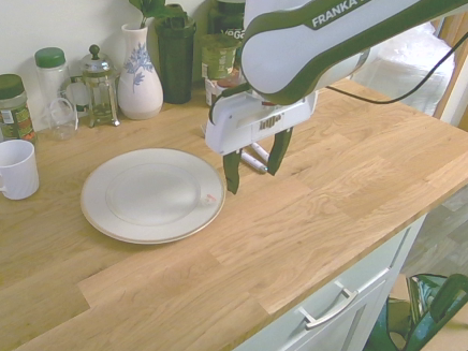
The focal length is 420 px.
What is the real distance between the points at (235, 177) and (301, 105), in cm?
15.2
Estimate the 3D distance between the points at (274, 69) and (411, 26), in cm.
12.8
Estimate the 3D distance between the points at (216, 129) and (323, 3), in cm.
24.4
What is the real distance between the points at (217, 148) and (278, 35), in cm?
21.6
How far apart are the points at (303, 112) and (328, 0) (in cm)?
30.6
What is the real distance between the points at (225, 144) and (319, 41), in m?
0.236
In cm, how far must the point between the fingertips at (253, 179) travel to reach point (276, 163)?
4.7
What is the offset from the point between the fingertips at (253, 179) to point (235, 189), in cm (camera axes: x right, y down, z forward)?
-3.6, 1.5, -3.1
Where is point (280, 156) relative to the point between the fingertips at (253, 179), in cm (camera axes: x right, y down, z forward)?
4.4, -4.0, -1.0
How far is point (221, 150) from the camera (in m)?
0.610
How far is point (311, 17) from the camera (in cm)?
39.4
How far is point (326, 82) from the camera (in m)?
0.457
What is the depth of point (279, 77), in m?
0.434
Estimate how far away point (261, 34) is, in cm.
43.7
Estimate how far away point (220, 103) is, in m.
0.579
